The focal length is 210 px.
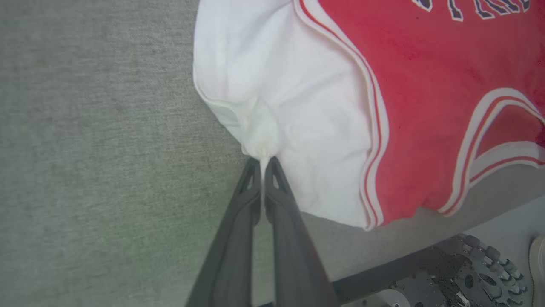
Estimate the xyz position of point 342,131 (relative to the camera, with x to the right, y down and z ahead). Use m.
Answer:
(0.043, -0.010, 0.127)

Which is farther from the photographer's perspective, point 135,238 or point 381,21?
point 381,21

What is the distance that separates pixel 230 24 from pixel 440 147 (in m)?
0.158

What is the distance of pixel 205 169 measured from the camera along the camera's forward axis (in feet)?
0.362

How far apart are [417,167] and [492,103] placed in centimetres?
8.8

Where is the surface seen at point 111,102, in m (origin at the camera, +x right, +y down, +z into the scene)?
(-0.079, -0.022, 0.102)

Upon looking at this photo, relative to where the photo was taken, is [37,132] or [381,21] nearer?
[37,132]

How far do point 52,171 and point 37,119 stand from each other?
26 millimetres

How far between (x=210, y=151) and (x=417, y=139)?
132 millimetres

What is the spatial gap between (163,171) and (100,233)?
4.1 cm

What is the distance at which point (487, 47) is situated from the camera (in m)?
0.162

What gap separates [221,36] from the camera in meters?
0.112

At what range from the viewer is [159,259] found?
104 millimetres

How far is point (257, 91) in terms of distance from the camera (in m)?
0.115

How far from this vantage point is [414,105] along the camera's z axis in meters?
0.137

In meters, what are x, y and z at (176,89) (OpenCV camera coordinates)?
(-0.050, -0.031, 0.109)

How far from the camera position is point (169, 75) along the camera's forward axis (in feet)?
0.358

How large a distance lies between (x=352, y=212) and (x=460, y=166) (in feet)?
0.289

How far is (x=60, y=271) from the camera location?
0.092m

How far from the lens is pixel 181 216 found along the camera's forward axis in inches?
4.20

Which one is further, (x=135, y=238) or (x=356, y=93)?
(x=356, y=93)
